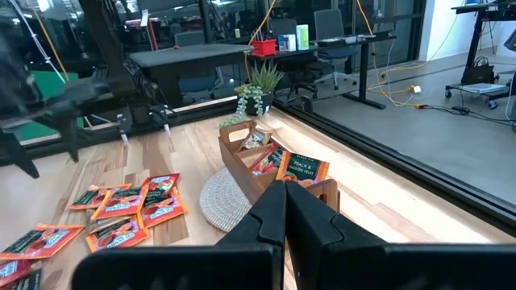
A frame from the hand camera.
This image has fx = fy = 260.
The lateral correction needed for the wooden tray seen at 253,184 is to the left.
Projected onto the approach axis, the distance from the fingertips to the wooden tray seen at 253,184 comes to 8.0 inches.
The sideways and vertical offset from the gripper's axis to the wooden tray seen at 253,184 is 0.9 inches to the left and 4.3 inches down.
